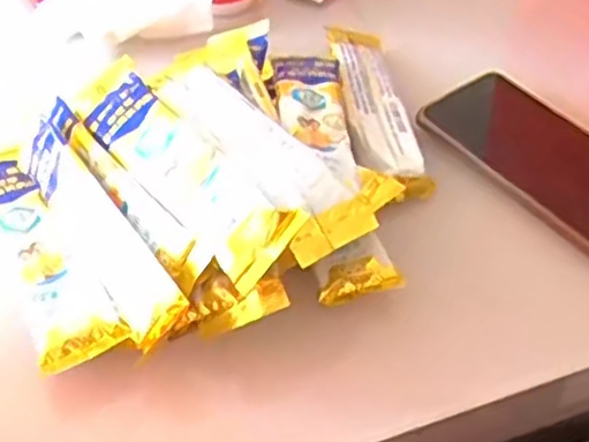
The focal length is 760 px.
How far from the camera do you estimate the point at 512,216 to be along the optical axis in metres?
0.431

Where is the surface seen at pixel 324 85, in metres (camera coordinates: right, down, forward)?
(0.018, -0.080, 0.450)

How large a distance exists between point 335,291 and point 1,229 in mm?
179

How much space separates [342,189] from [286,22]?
26.8cm

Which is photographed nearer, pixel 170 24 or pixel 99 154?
pixel 99 154

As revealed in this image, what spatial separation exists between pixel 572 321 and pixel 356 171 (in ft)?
0.451

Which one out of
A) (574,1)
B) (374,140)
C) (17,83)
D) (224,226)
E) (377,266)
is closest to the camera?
(224,226)

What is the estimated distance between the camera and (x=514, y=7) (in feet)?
2.424

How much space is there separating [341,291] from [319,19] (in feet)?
0.895

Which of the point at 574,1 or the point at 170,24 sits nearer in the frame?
the point at 170,24

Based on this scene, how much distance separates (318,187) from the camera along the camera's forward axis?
13.88 inches

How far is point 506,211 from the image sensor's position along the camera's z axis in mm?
433

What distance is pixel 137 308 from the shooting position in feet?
1.164

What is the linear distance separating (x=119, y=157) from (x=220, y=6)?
0.688ft

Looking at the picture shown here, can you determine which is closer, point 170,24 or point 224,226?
point 224,226

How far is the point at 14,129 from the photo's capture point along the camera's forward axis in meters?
0.457

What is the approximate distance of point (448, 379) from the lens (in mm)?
393

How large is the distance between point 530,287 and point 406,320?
0.073 m

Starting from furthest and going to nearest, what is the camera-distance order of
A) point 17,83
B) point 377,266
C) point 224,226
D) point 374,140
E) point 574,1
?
point 574,1, point 17,83, point 374,140, point 377,266, point 224,226

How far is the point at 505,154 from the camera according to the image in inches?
21.82

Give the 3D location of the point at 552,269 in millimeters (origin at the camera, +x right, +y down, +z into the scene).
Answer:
(142, 27, 414)

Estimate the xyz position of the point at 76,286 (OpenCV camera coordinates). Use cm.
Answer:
(-10.5, 3.2, 36.7)

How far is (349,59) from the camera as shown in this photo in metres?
0.502
